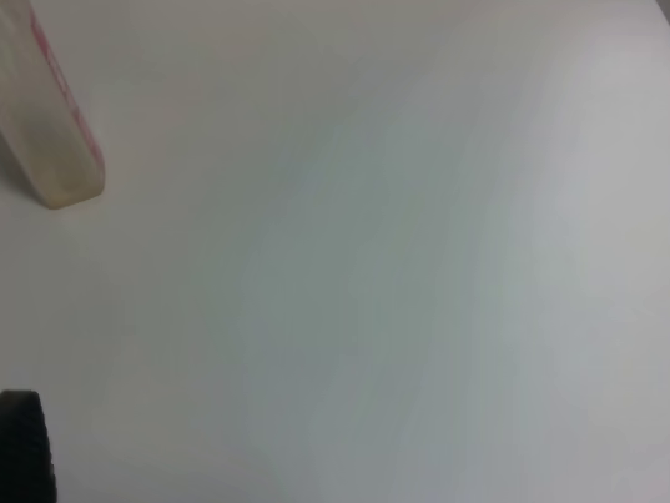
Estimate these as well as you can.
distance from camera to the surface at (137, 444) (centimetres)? 34.8 cm
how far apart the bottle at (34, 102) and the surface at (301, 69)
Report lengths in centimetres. 19.2 cm
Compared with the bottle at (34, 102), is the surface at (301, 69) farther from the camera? yes
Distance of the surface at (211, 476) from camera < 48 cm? yes
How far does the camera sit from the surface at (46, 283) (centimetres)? 40.8 cm
